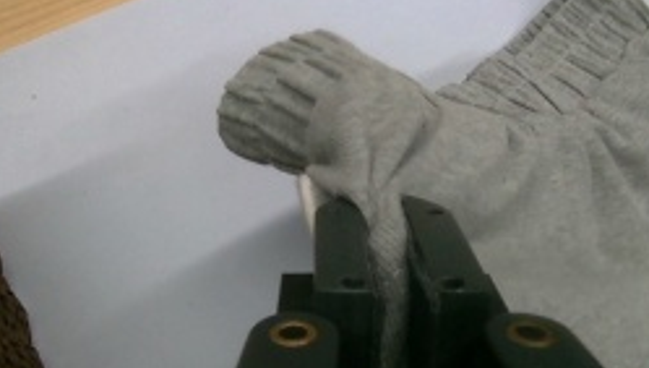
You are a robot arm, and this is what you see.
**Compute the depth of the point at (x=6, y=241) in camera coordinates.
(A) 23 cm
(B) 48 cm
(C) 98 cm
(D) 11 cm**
(A)

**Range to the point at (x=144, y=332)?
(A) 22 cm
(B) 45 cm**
(A)

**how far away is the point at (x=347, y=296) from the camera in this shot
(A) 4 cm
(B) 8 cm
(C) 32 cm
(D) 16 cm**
(B)

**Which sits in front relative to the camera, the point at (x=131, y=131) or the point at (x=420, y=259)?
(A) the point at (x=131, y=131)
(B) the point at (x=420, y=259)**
(B)

